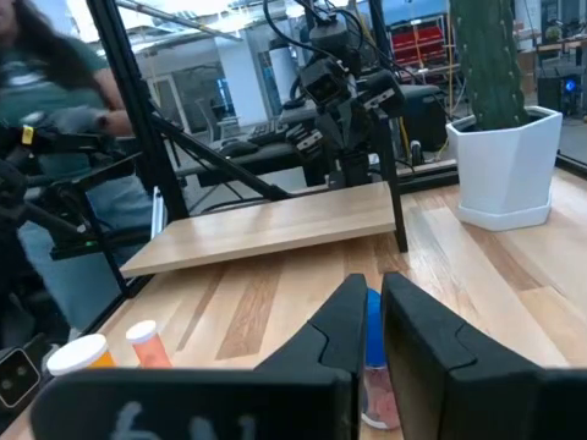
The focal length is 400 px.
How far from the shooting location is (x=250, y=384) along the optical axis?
0.115ft

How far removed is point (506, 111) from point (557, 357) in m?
0.323

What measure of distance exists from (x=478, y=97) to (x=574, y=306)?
0.935 feet

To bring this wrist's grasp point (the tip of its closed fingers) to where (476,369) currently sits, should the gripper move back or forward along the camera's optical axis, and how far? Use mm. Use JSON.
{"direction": "back", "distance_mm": 53}

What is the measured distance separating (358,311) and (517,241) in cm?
46.1

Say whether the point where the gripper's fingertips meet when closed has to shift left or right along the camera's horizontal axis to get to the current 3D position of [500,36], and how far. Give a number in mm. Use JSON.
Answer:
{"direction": "right", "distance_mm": 223}

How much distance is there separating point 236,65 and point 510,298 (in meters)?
3.607

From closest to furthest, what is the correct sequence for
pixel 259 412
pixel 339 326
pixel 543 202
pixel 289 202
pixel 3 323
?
pixel 259 412 → pixel 339 326 → pixel 543 202 → pixel 289 202 → pixel 3 323

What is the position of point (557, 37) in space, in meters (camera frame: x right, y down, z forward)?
(2.671, -1.860, 3.728)

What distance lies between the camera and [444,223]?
570mm

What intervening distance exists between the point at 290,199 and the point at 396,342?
0.676 metres

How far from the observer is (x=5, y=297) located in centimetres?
151.4

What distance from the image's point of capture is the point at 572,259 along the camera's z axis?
0.397 m

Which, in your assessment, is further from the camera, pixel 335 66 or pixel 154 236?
pixel 154 236

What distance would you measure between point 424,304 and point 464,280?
1.182 feet

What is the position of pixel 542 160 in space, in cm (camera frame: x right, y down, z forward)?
(32.1, -7.7, 47.7)

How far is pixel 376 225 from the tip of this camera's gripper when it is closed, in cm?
44.6

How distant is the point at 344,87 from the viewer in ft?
1.771

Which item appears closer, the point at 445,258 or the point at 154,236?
the point at 445,258

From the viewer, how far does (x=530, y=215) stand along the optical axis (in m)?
0.498

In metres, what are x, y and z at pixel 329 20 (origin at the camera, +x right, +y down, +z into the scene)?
(0.052, -0.283, 0.555)

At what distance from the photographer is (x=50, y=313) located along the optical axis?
5.489ft

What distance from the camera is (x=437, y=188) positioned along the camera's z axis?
2.424 feet

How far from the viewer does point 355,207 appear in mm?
632

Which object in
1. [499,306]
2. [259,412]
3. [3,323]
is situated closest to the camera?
[259,412]

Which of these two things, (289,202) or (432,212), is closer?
(432,212)

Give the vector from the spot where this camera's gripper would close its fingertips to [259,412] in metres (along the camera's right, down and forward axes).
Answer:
(-0.025, -0.002, -0.071)
